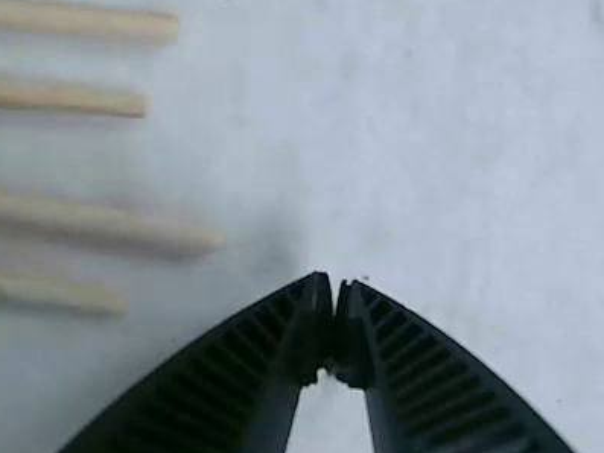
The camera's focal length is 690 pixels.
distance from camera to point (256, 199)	5.6 inches
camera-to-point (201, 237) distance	5.5 inches
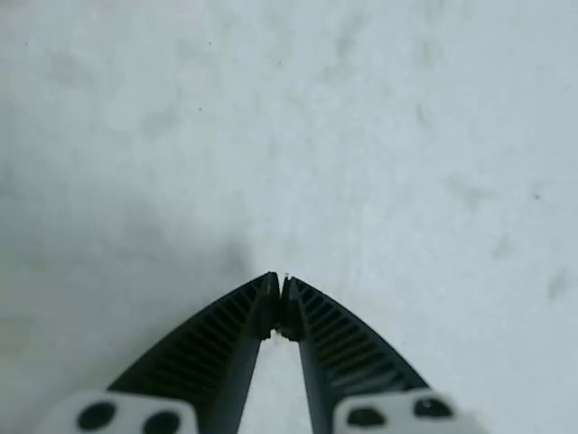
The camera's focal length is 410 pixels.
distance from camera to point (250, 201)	5.7 inches
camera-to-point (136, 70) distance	5.3 inches
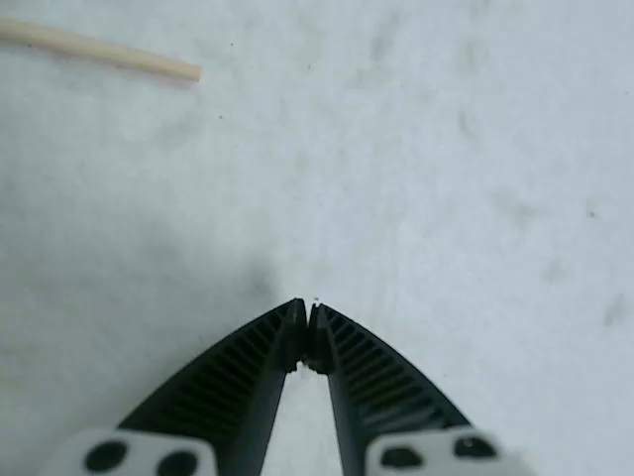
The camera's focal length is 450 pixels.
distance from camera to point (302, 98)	5.9 inches
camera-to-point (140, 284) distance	5.2 inches
